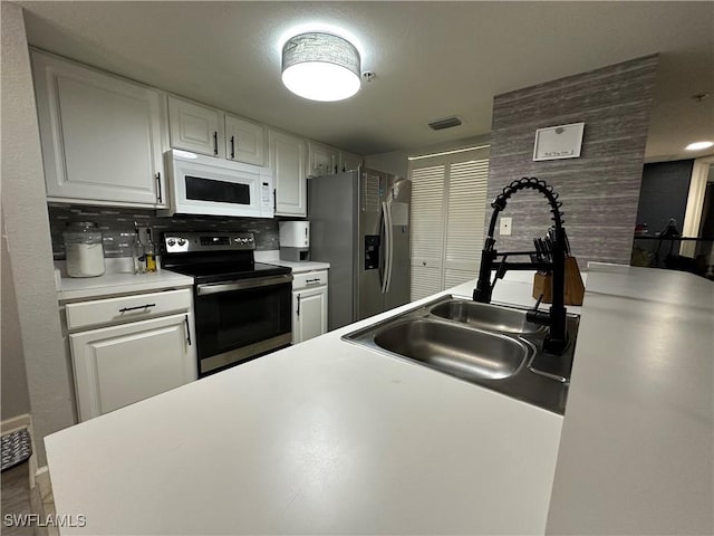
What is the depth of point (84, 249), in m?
1.653
